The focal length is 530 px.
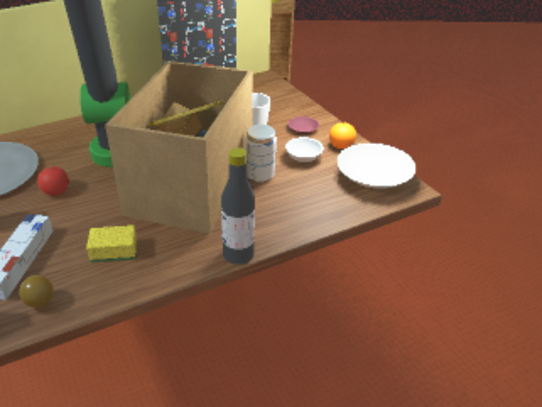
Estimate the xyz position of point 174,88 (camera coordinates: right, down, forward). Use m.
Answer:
(-0.226, -0.269, 1.223)

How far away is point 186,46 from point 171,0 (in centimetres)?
12.2

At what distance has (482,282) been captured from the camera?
203.7 cm

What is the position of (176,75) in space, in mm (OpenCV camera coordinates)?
(-218, -295, 1201)

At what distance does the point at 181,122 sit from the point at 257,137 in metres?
0.165

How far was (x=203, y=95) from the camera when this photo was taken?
47.86 inches

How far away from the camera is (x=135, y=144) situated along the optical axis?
3.190ft

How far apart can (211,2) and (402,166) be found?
2.025 feet

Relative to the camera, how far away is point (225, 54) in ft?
4.660

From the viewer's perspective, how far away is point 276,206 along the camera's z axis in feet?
3.740

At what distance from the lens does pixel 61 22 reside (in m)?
1.309

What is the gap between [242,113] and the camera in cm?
113.7

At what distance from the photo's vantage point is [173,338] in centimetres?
176.5

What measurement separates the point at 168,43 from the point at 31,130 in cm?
43.6
